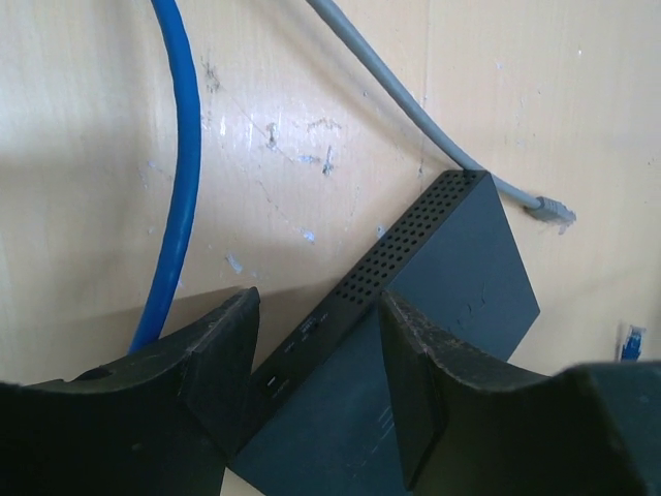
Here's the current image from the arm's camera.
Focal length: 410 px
the surface at (300, 26) z distance from camera: 15 cm
depth of the surface at (58, 264): 12 cm
line length the surface at (300, 26) to the surface at (49, 106): 9 cm
range to the surface at (49, 106): 11 cm
